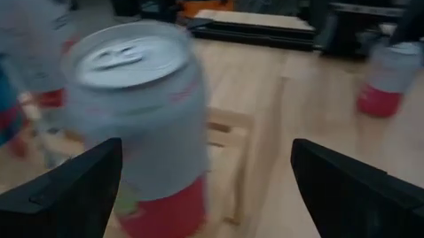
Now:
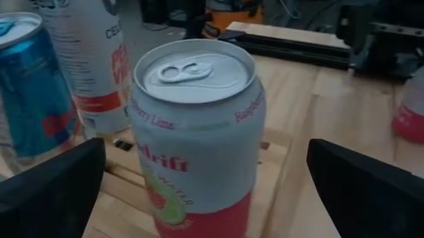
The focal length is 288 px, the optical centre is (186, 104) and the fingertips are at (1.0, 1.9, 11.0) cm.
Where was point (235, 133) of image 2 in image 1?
[171, 115]
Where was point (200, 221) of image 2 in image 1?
[152, 209]
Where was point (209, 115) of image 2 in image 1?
[141, 98]
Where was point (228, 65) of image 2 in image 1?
[164, 47]
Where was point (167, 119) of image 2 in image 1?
[100, 106]
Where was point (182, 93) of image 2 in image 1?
[112, 77]
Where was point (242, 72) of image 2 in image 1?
[177, 54]
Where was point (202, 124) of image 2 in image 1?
[135, 108]
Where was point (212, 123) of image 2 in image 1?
[145, 106]
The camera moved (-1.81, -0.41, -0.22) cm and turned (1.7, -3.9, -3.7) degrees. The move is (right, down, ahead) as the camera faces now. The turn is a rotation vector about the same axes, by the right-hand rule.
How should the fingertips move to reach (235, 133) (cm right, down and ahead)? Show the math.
Match in image 1: (171, 115)
Lens distortion: small
Without the rotation = (171, 115) rotated by (-1.7, 3.9, 3.7) degrees = (190, 123)
Disparity in x = 190 - 235 = -45 px
Pixels from centre = 190 - 186 = 4 px
Depth = (focal length * move right - pixels from centre * move ahead) / disparity = (288 * (-1.81) - 4 * (-0.22)) / (-45) = (-521.28 - (-0.88)) / (-45) = -520.4 / (-45) = 11.6 cm
Right of the camera = (x - centre x) * depth / focal length = (235 - 186) * 11.6 / 288 = 2.0 cm
Down from the camera = (y - centre y) * depth / focal length = (133 - 104) * 11.6 / 288 = 1.2 cm
Offset = (right, down, depth) - fingertips = (2.0, 1.2, 11.6) - (1.0, 1.9, 11.0) = (1.0, -0.7, 0.6) cm
Between the fingers? maybe
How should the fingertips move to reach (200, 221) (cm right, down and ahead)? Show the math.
Match in image 1: (152, 209)
Lens distortion: small
Without the rotation = (152, 209) rotated by (-1.7, 3.9, 3.7) degrees = (164, 216)
Disparity in x = 164 - 200 = -36 px
Pixels from centre = 164 - 186 = -22 px
Depth = (focal length * move right - pixels from centre * move ahead) / disparity = (288 * (-1.81) - (-22) * (-0.22)) / (-36) = (-521.28 - 4.84) / (-36) = -526.12 / (-36) = 14.6 cm
Right of the camera = (x - centre x) * depth / focal length = (200 - 186) * 14.6 / 288 = 0.7 cm
Down from the camera = (y - centre y) * depth / focal length = (221 - 104) * 14.6 / 288 = 5.9 cm
Offset = (right, down, depth) - fingertips = (0.7, 5.9, 14.6) - (1.0, 1.9, 11.0) = (-0.3, 4.0, 3.6) cm
Between the fingers? no
